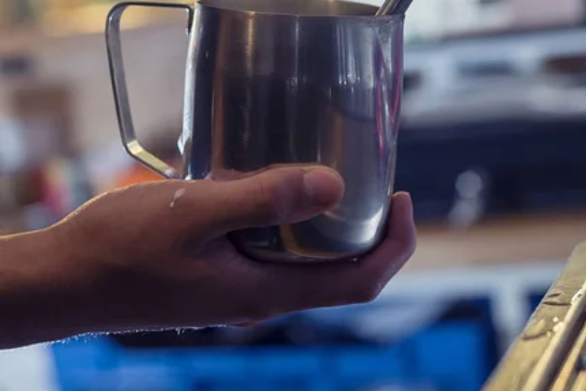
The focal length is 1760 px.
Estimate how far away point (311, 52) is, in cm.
77.7
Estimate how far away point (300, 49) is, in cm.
77.8
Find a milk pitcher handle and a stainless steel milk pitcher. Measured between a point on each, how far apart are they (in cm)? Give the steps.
Milk pitcher handle: pixel (121, 86), depth ≈ 88.7 cm
Stainless steel milk pitcher: pixel (286, 108), depth ≈ 77.7 cm
Difference across the image ≈ 8.6 cm
Depth difference = 88.7 − 77.7 = 11.0 cm
Total distance = √(difference across the image² + depth difference²) = √(8.6² + 11.0²) = 14.0 cm
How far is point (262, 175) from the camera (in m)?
0.76
